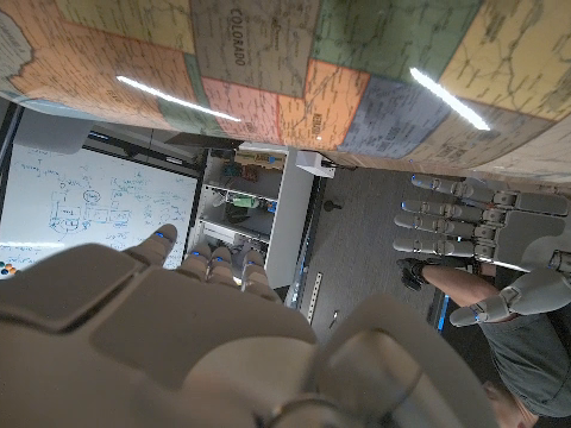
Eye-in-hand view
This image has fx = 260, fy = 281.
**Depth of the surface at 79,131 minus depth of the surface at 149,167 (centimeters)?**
-62 cm

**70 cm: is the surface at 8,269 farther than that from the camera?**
yes

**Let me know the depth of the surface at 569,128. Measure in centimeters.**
13 cm

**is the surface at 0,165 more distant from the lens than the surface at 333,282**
no

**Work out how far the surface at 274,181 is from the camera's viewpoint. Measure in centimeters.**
225 cm

